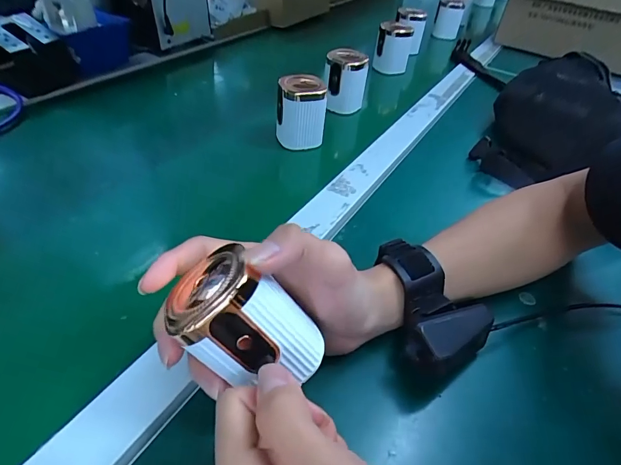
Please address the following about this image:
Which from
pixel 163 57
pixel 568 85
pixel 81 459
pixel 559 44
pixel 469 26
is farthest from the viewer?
pixel 469 26

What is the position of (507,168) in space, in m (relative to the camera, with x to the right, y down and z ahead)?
(0.234, -0.076, 0.464)

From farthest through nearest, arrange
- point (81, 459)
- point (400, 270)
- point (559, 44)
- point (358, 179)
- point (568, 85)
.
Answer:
point (559, 44), point (568, 85), point (358, 179), point (400, 270), point (81, 459)

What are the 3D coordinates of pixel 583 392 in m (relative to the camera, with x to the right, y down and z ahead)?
(0.191, 0.112, 0.274)

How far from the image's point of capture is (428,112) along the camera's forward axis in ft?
1.902

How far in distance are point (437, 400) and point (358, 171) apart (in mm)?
258

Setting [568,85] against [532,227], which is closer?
[532,227]

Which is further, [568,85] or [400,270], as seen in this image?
[568,85]

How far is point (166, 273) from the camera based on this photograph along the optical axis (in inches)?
8.66

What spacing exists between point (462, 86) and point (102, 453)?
2.309ft

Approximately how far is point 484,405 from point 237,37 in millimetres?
819

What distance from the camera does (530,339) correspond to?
299 millimetres

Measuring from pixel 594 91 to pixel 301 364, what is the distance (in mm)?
519

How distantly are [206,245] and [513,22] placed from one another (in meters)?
0.887

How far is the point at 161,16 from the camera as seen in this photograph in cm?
61.9

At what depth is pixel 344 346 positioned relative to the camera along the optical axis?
0.257 m

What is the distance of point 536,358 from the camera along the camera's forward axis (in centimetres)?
28.7

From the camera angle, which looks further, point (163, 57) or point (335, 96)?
point (163, 57)

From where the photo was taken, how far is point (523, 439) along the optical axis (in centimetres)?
24.8

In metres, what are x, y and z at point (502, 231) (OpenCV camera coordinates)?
(0.152, -0.001, 0.311)

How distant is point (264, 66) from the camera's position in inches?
34.84

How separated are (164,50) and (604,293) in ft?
2.296

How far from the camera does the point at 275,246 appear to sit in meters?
0.195
